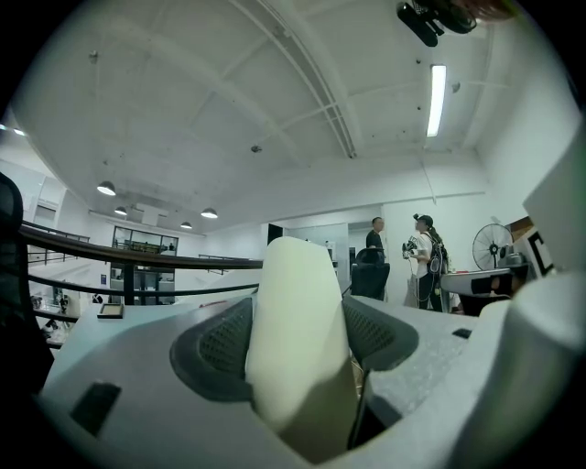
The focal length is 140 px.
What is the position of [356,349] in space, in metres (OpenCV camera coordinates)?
(0.037, 0.069, 0.063)

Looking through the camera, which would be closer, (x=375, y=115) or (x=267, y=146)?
(x=375, y=115)

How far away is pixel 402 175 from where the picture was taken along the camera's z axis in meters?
2.198

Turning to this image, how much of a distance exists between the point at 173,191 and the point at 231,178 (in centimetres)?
221.3

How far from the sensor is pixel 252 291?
1156 millimetres

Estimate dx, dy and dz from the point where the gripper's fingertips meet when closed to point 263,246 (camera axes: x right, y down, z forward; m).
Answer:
(-0.904, 0.350, 3.769)

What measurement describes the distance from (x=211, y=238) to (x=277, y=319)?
6.329 meters

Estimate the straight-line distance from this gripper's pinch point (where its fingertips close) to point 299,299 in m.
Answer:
0.035

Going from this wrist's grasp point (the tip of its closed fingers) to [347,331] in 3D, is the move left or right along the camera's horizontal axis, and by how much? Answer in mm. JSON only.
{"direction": "right", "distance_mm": 27}

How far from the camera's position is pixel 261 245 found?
392.0cm

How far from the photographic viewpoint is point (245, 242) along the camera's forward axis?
4248 mm

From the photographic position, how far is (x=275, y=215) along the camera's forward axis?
3.589 meters

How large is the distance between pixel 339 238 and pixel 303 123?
135.32 inches

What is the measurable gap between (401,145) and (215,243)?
6.609 metres

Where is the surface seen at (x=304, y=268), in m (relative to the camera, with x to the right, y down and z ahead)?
(0.007, 0.026, 0.098)

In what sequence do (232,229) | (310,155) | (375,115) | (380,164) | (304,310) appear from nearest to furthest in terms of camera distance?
(304,310)
(375,115)
(380,164)
(310,155)
(232,229)

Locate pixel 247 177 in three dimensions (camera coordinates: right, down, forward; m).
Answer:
(-1.339, -1.592, 3.676)

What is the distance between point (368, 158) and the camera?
259.2 centimetres

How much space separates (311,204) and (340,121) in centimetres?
179.3

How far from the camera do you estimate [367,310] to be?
0.062 meters

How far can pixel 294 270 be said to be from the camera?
0.095 meters

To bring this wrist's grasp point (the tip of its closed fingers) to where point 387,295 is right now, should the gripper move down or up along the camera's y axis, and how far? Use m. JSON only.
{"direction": "down", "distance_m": 1.092}

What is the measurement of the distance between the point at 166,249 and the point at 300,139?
20.631 feet

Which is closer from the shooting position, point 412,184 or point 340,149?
point 412,184

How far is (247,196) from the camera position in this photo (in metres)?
4.210

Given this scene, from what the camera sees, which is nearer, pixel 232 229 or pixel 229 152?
pixel 229 152

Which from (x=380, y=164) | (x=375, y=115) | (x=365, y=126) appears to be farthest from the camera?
(x=380, y=164)
